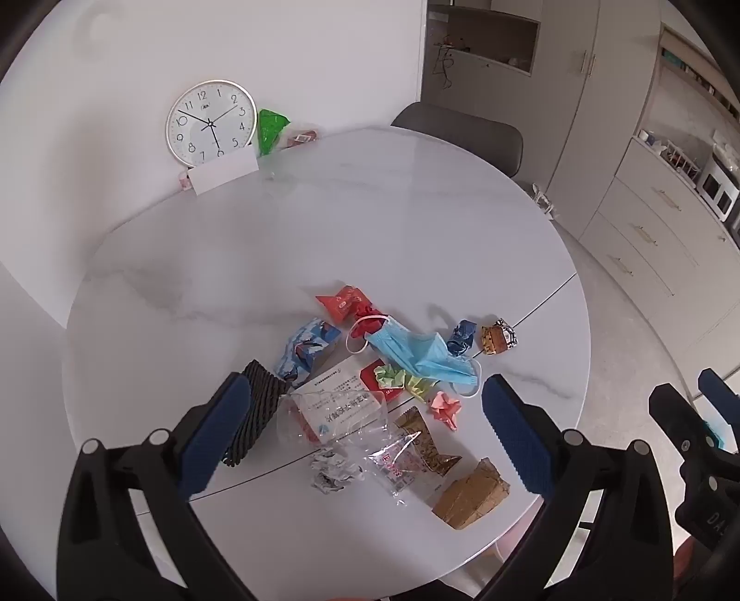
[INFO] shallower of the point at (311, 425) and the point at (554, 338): the point at (311, 425)
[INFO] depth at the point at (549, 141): 55.8 inches
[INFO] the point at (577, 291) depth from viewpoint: 18.3 inches
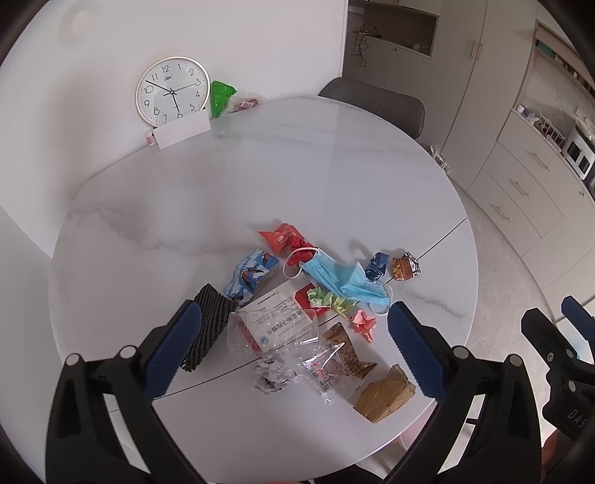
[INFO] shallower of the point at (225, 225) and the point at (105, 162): the point at (225, 225)
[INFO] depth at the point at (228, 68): 24.3 inches
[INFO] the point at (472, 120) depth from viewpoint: 47.1 inches
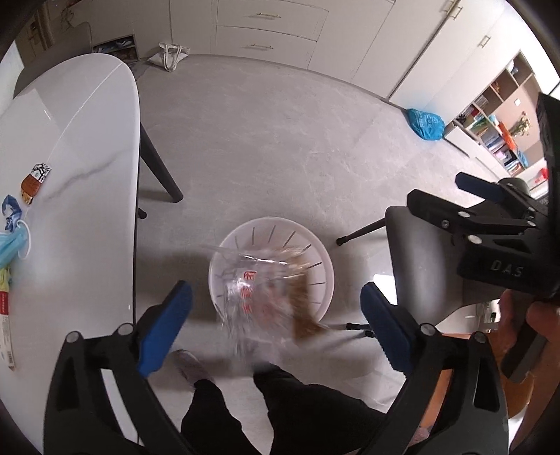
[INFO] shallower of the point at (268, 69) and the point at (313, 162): the point at (313, 162)
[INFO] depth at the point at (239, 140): 44.7 inches
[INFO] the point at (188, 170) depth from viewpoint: 40.3 inches
